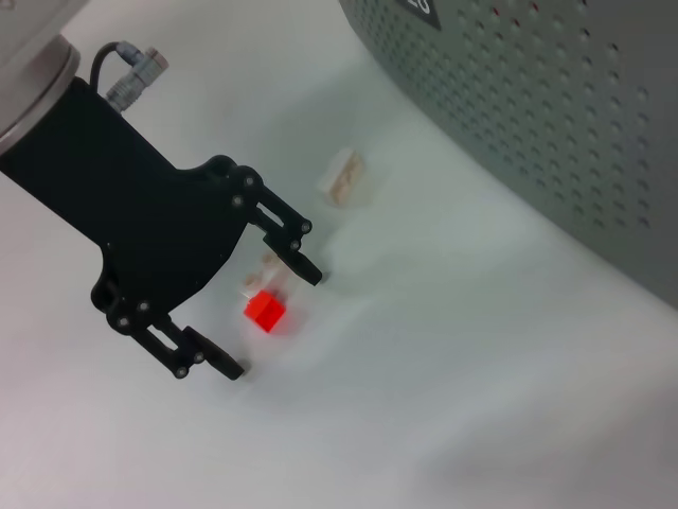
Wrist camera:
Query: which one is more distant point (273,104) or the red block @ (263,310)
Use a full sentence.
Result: From the camera's viewpoint, the farther of point (273,104) and the red block @ (263,310) is point (273,104).
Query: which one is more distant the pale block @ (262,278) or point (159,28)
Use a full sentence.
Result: From the camera's viewpoint, the farther of the pale block @ (262,278) and point (159,28) is point (159,28).
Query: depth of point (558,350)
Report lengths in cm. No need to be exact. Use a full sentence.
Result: Point (558,350) has a depth from the camera of 27cm.
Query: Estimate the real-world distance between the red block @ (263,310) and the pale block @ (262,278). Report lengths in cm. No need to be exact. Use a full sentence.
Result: The Euclidean distance from the red block @ (263,310) to the pale block @ (262,278) measures 2cm.
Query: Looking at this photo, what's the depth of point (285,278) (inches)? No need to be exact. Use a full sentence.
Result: The estimated depth of point (285,278) from the camera is 13in.
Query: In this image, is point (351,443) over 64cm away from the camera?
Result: No
